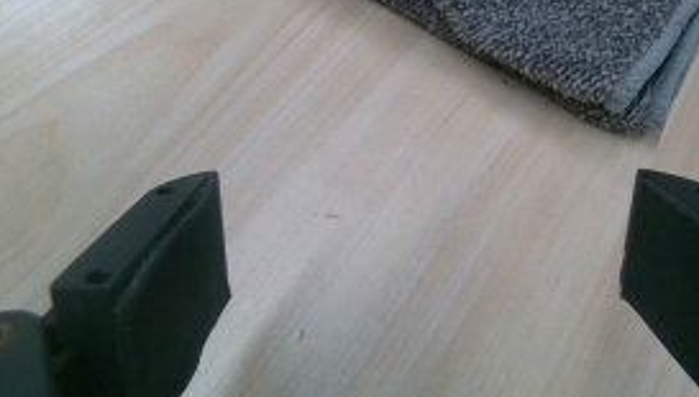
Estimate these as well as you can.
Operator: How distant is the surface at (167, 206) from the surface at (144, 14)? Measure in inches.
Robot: 5
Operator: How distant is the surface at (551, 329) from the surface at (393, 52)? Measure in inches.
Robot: 4
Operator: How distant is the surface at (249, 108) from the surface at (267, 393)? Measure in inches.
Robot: 3
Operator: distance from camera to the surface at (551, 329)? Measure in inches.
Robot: 5
